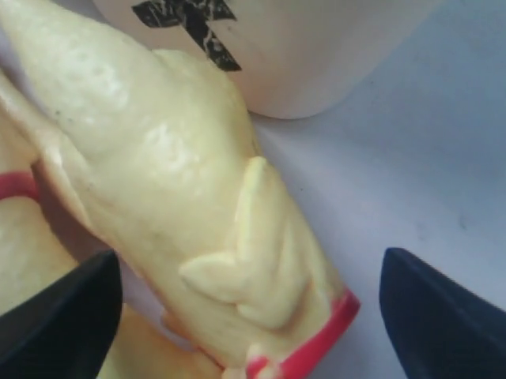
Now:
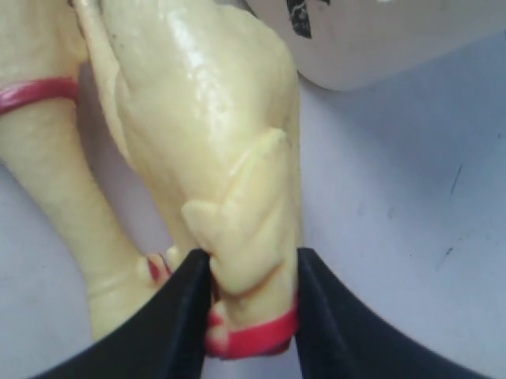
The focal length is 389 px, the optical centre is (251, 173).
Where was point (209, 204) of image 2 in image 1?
moved
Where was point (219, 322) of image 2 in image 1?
moved
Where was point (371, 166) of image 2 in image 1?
[402, 169]
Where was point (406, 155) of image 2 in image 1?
[441, 137]
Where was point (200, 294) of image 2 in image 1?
on the gripper
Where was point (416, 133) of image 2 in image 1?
[441, 105]
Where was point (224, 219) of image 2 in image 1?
moved
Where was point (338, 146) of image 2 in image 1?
[350, 160]
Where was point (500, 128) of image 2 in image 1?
out of view
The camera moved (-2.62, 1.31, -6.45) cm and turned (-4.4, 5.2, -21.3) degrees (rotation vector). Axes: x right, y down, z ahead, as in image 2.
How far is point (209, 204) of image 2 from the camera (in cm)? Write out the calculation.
In image 1: it moved, so can't triangulate
Depth ≈ 11.0 cm
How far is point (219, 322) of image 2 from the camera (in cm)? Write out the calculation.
In image 1: it moved, so can't triangulate
Depth ≈ 11.0 cm
